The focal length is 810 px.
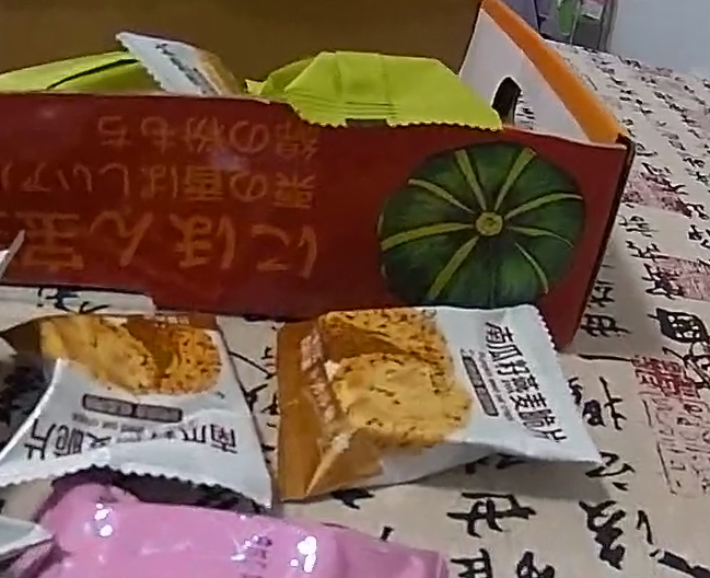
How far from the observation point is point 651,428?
228 mm

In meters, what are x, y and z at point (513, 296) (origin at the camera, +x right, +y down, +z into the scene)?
(0.048, 0.001, 0.243)

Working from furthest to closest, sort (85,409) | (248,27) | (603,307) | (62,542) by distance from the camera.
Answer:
(248,27), (603,307), (85,409), (62,542)

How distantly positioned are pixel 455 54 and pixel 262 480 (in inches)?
12.29

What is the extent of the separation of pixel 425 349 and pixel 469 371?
0.53 inches

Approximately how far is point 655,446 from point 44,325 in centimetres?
17.1

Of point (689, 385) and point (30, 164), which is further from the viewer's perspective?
point (689, 385)

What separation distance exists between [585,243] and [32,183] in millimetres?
160

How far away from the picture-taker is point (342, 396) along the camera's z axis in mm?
195

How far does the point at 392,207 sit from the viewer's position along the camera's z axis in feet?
0.74

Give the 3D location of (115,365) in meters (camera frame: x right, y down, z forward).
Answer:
(-0.058, 0.018, 0.193)

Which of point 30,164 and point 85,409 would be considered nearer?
point 85,409

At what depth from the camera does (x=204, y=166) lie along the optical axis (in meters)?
0.22

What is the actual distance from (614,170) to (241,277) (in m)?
0.11

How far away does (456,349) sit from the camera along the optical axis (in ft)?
0.73

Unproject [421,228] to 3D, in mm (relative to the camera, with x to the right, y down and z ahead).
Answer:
(19, -17, 230)

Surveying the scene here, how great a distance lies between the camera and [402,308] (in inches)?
9.64

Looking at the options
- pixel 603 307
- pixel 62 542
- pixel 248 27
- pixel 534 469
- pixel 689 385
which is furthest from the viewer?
pixel 248 27

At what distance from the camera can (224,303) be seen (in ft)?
0.80

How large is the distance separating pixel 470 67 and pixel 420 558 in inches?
12.79

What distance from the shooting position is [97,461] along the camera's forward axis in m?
0.16

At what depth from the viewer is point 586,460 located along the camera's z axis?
191 mm

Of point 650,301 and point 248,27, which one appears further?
point 248,27
